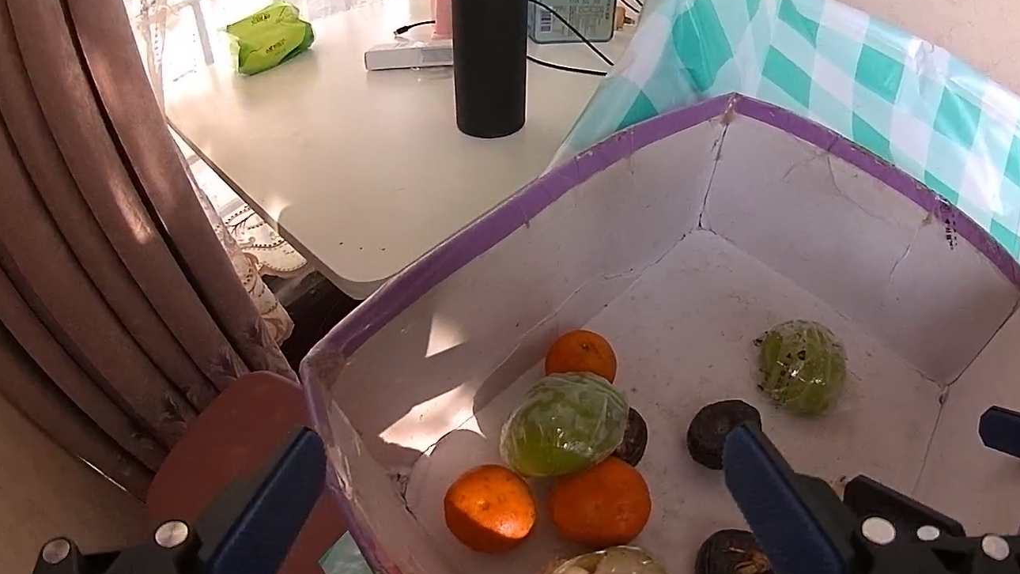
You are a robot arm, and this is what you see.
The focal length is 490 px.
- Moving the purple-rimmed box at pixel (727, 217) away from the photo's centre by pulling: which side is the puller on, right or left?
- Right.
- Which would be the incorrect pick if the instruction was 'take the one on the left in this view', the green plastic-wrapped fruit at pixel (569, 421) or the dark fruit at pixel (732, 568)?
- The dark fruit.
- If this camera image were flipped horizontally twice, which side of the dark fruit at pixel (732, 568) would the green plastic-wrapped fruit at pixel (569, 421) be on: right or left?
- Left.
